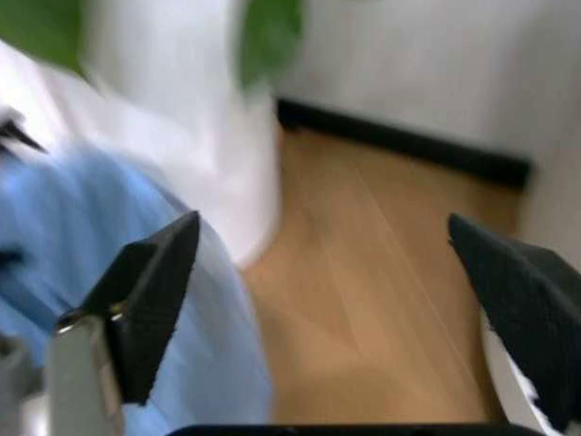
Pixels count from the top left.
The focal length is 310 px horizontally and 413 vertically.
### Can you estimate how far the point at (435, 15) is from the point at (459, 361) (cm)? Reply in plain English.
Between the point at (459, 361) and the point at (435, 15), the distance is 51.2 cm.

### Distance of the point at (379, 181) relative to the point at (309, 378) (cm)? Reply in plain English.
The distance of the point at (309, 378) from the point at (379, 181) is about 44.0 cm.

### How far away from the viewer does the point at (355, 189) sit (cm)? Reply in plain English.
Relative to the camera, the point at (355, 189) sits at a depth of 77.3 cm.

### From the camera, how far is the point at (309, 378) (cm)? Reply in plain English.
Relative to the camera, the point at (309, 378) sits at a depth of 49.9 cm.

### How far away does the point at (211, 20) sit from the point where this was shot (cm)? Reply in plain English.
The scene depth at the point at (211, 20) is 37.7 cm.

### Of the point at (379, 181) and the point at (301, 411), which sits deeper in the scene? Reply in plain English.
Between the point at (301, 411) and the point at (379, 181), the one that lies farther from the camera is the point at (379, 181).

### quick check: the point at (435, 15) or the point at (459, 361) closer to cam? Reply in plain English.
Of the point at (435, 15) and the point at (459, 361), nearest the camera position is the point at (459, 361).

